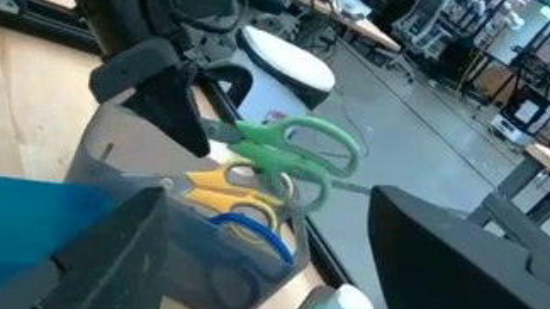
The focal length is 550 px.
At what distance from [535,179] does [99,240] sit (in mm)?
3184

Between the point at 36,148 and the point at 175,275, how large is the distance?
0.17m

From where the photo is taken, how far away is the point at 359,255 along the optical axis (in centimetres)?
269.7

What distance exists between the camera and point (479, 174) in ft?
16.86

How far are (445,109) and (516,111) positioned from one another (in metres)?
0.63

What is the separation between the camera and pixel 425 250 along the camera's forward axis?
8.6 centimetres

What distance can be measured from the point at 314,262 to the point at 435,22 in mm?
5290

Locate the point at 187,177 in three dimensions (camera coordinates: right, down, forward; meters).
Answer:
(-0.078, 0.020, 0.484)

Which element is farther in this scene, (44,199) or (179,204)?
(179,204)

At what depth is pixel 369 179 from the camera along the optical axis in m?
3.54

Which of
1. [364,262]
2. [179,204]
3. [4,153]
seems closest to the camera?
[179,204]

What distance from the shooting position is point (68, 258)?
0.07 metres

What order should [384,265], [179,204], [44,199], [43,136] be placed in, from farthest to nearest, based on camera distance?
[43,136] > [179,204] > [44,199] > [384,265]

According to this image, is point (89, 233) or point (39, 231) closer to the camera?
point (89, 233)

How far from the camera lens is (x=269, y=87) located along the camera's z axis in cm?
215.0

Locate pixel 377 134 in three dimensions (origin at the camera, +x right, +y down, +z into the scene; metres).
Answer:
(0.776, -0.157, 4.346)

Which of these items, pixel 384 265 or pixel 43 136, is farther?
pixel 43 136

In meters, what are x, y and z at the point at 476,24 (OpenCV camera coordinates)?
(1.929, -1.264, 5.456)

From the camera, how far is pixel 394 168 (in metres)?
4.00

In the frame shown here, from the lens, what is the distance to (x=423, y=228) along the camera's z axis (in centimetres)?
8.8

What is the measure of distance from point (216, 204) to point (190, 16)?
172 millimetres

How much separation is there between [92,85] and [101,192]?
0.09m

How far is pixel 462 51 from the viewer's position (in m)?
5.55
